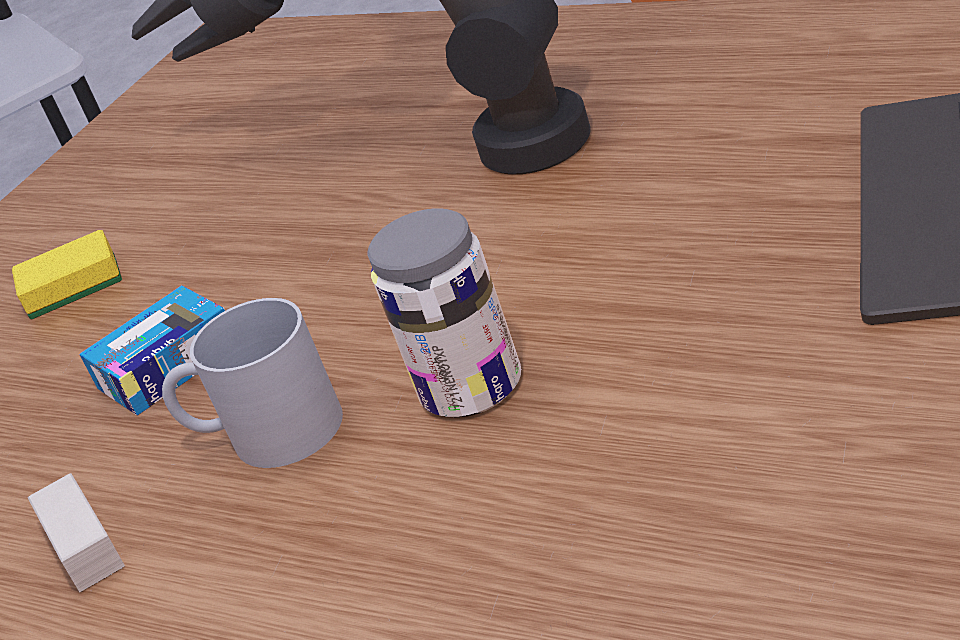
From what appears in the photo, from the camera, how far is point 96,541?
1153mm

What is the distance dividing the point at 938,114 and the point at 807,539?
49.1cm

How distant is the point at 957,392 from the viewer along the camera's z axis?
3.523 feet

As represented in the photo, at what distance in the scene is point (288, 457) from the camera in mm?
1216

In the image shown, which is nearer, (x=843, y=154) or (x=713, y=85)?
(x=843, y=154)

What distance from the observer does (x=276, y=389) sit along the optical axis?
1183 mm

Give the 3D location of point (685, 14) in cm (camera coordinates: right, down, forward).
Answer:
(21.3, -31.7, 165.3)

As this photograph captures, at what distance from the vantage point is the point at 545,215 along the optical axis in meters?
1.408

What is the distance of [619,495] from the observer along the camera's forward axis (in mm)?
1086

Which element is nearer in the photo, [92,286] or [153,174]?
[92,286]

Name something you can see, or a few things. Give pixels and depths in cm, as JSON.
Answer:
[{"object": "jar", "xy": [444, 312], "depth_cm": 114.4}, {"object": "box", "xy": [149, 349], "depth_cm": 133.5}]

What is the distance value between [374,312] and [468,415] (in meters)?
0.195

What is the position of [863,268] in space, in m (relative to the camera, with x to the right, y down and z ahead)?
(0.288, -0.039, 1.195)

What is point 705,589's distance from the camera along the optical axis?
99.3cm

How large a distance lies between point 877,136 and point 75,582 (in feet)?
2.425

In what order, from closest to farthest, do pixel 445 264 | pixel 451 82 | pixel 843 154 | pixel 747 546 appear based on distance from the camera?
pixel 747 546
pixel 445 264
pixel 843 154
pixel 451 82

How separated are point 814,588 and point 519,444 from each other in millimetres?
269

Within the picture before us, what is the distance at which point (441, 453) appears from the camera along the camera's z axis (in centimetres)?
117.7
